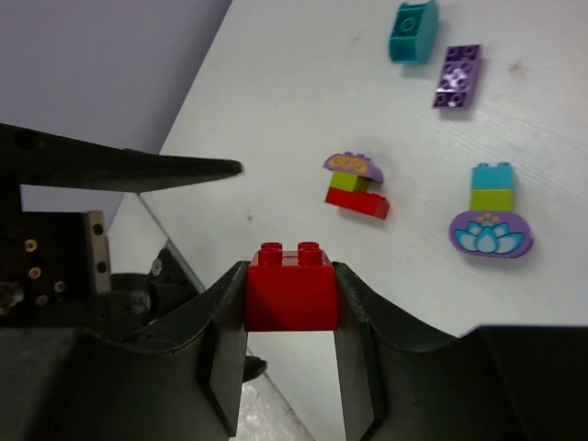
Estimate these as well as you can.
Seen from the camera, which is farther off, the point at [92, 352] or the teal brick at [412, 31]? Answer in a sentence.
The teal brick at [412, 31] is deeper.
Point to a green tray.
I can't see the green tray here.
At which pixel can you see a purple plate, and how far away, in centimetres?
[457, 75], 34.7 cm
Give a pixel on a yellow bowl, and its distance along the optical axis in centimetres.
I can't spot any yellow bowl.
